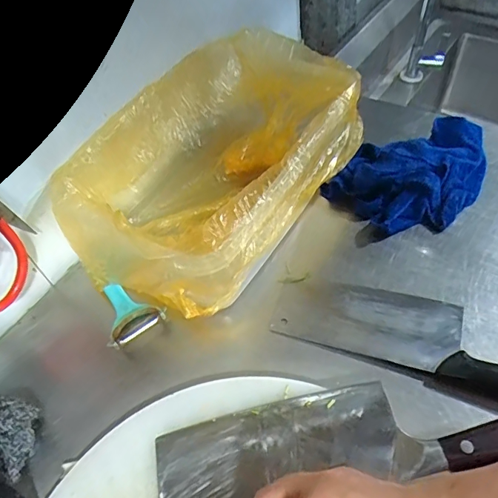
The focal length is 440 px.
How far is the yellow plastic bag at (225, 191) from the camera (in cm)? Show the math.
Endpoints: (97, 289), (330, 57)
Physical span: about 39.4 cm
Span in the image = sqrt((330 - 97)^2 + (289 - 57)^2) = 329 px
Distance = focal length * physical span / span in the image = 440 * 39.4 / 329 = 52.7 cm
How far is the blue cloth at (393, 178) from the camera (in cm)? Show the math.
Endpoints: (321, 194), (482, 137)
Physical span: about 21.2 cm
Span in the image = sqrt((482 - 321)^2 + (194 - 137)^2) = 171 px
Distance = focal length * physical span / span in the image = 440 * 21.2 / 171 = 54.5 cm
